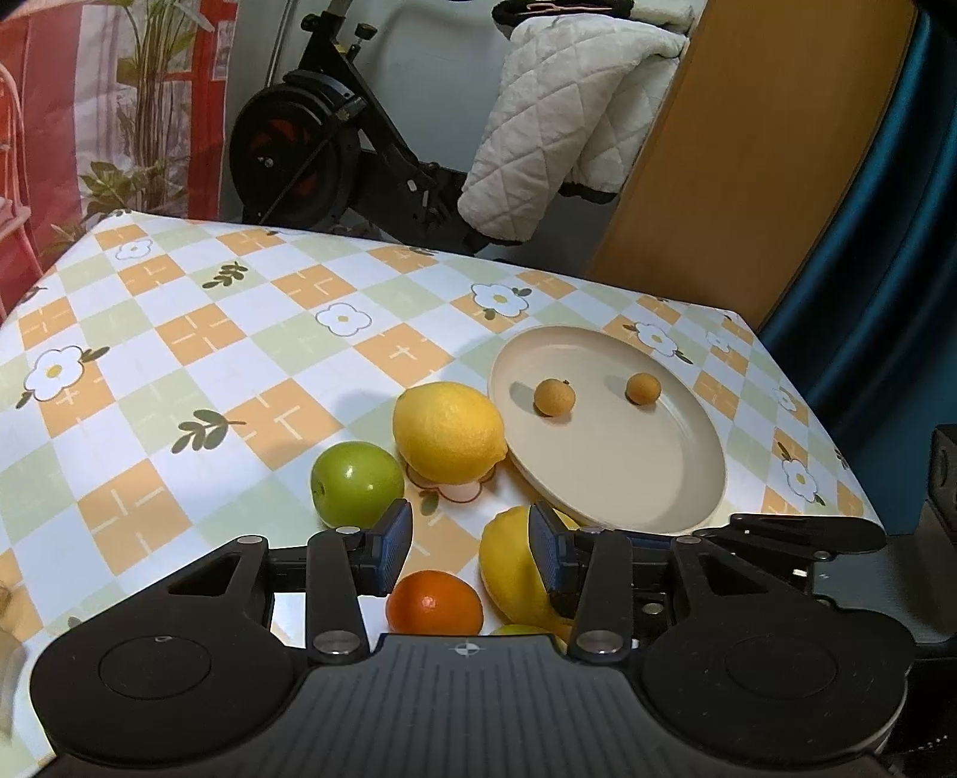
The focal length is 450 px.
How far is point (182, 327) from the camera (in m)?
0.28
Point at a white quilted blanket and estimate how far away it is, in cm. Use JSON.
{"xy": [583, 87], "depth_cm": 58.9}
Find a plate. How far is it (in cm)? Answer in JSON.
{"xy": [616, 463], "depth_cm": 30.4}
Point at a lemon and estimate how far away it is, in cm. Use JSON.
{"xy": [447, 428], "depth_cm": 22.6}
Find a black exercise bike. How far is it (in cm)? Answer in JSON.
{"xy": [300, 166], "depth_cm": 101.5}
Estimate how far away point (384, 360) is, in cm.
31.7
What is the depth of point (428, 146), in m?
1.19
